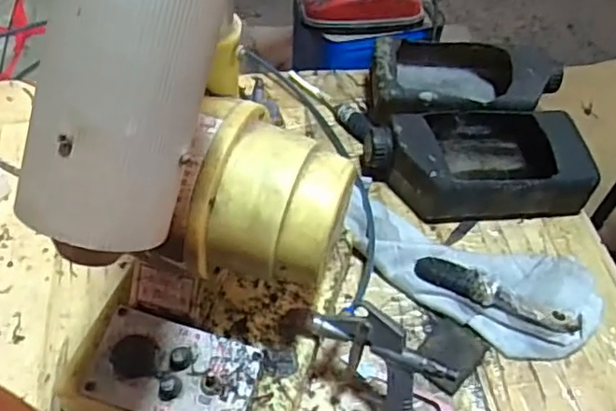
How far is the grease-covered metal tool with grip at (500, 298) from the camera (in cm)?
55.8
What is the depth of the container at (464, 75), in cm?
72.7
